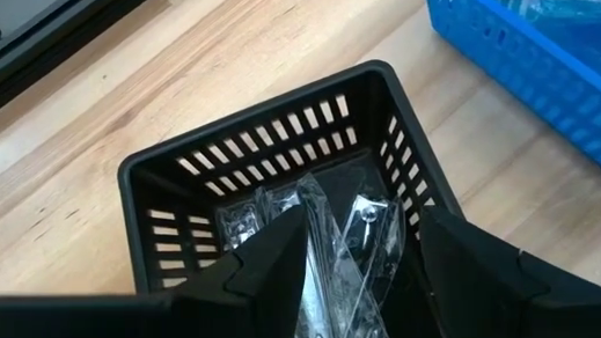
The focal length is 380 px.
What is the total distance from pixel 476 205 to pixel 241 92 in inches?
5.29

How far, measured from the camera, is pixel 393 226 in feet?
0.520

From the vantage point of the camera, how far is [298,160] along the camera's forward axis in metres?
0.181

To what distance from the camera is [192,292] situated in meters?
0.063

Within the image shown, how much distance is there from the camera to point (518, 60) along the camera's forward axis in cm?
14.6

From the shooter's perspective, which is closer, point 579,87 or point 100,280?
point 579,87

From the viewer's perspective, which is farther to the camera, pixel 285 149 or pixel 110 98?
pixel 110 98

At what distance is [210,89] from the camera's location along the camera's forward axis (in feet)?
0.700

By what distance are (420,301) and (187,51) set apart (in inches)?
7.28

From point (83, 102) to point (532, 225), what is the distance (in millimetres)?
248

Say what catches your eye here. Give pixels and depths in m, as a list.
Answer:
- black bin (271, 168): 0.184 m

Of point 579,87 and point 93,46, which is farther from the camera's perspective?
point 93,46

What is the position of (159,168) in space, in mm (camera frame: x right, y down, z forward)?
(-55, 0, 153)

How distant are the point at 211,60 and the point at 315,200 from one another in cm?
10.7

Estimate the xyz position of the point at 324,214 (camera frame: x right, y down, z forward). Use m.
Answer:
(0.011, 0.020, 0.168)

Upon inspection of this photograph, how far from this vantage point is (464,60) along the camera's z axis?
0.612 feet

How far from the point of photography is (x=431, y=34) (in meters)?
0.195

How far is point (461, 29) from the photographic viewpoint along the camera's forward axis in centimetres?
16.6
